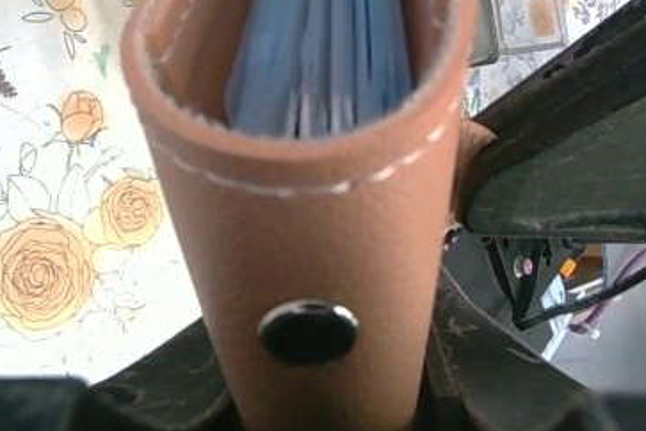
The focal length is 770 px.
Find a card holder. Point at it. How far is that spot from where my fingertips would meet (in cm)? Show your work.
Where the fingertips would meet: at (352, 256), depth ≈ 14.9 cm
Card holder: at (310, 212), depth ≈ 4.8 cm
Forward = object depth - fingertip depth = 4.8 - 14.9 = -10.1 cm
Right of the fingertips ≈ -0.1 cm
Down from the fingertips ≈ -1.5 cm
Distance = √(forward² + right² + down²) = √((-10.1)² + (-0.1)² + (-1.5)²) = 10.2 cm
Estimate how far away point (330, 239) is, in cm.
5.0
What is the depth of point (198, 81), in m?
0.062
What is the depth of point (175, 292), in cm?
30.1
